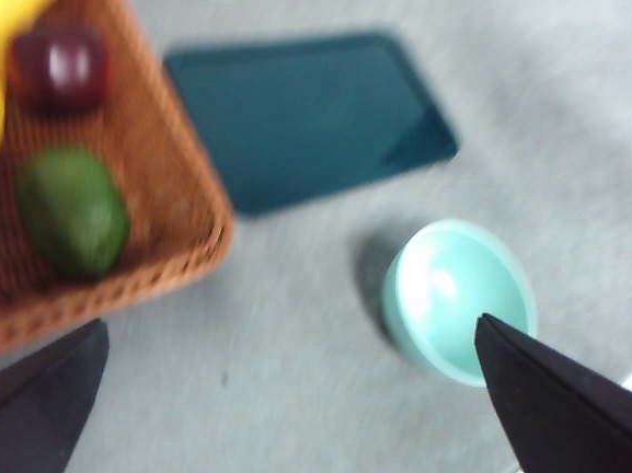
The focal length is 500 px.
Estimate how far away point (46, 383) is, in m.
0.096
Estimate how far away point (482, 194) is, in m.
0.496
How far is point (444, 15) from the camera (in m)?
0.597
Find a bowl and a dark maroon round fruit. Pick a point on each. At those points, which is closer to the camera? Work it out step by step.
Bowl: at (452, 275), depth: about 42.9 cm
Dark maroon round fruit: at (58, 67), depth: about 30.3 cm
Compare the depths: 30.3 < 42.9
Answer: dark maroon round fruit
